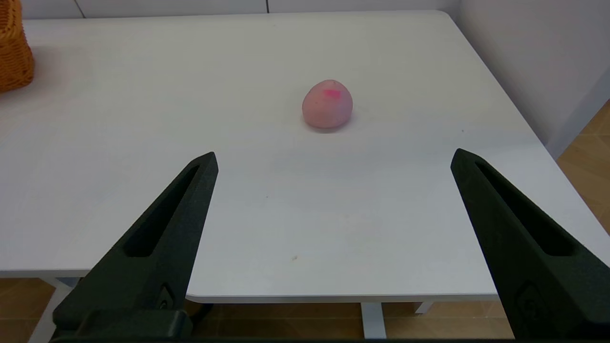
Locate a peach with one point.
(327, 104)
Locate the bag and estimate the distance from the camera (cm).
Not visible
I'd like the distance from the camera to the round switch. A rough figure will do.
Not in view
